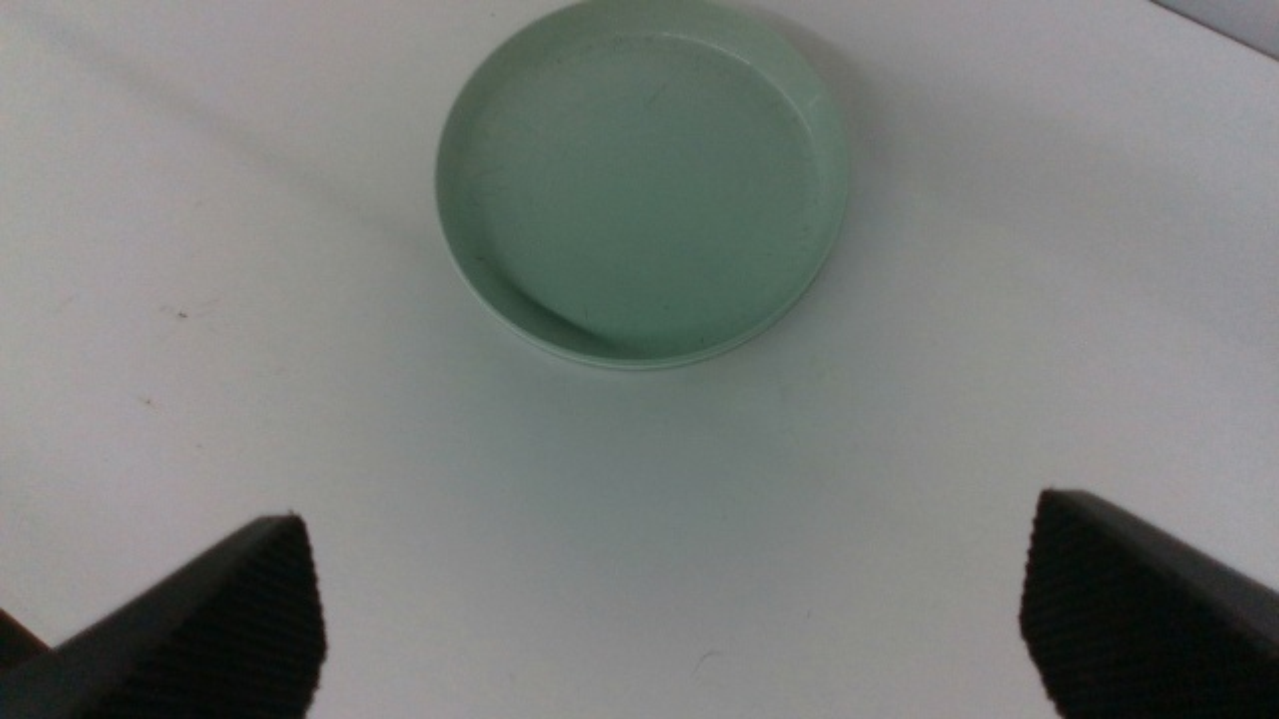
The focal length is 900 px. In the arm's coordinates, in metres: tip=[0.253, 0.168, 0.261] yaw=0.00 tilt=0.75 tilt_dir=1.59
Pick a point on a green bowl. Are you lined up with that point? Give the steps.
Green bowl: at (640, 182)
Where the gripper would land, going straight down: (662, 700)
Offset right in the picture ≈ -0.009 m
Offset up in the picture ≈ 0.228 m
Picture right, in the arm's axes = (cos(yaw), sin(yaw)) = (cos(0.00), sin(0.00)) = (1.000, 0.000)
Picture up, in the arm's axes = (-sin(yaw), cos(yaw)) = (0.000, 1.000)
Move = offset right * picture right + offset up * picture up = -0.009 * (1.000, 0.000) + 0.228 * (0.000, 1.000) = (-0.009, 0.228) m
New position = tip + move = (0.253, 0.168) + (-0.009, 0.228) = (0.244, 0.396) m
Distance to move = sqrt((-0.009)^2 + 0.228^2) = 0.228 m
Lined up (within 0.02 m)? 0.228 >= 0.02, so no
